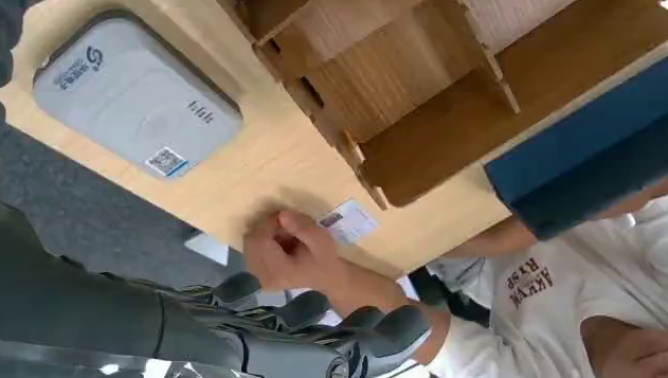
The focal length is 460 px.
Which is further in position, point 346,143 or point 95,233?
point 95,233

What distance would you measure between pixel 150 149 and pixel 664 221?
2.125 feet

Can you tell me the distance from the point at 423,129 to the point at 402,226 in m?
0.324

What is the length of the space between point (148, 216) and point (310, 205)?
1.288 m

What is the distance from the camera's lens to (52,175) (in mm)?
1352

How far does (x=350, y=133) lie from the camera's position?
1.071 ft

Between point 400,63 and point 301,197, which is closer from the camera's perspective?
point 400,63

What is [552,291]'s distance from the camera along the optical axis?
818 mm

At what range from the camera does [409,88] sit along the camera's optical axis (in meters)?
0.314

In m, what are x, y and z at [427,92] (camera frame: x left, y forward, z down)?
(-0.063, 0.318, -0.066)

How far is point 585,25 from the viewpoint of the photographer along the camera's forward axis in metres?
0.288

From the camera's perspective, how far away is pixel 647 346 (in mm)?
662

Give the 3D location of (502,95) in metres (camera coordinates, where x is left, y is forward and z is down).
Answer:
(-0.101, 0.283, -0.056)

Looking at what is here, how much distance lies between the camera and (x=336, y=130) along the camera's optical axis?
0.315 meters

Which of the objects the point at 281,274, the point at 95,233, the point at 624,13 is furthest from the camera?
the point at 95,233

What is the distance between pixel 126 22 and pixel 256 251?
272 millimetres

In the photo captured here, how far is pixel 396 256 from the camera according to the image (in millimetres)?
684

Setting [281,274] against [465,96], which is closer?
[465,96]

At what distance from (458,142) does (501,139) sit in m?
0.025

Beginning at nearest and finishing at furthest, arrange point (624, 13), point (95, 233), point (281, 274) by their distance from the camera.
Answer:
1. point (624, 13)
2. point (281, 274)
3. point (95, 233)

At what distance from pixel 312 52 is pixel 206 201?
0.708 feet

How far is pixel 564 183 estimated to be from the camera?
1.751 ft

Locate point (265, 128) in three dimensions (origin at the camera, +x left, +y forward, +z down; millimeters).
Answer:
(61, 401, -53)
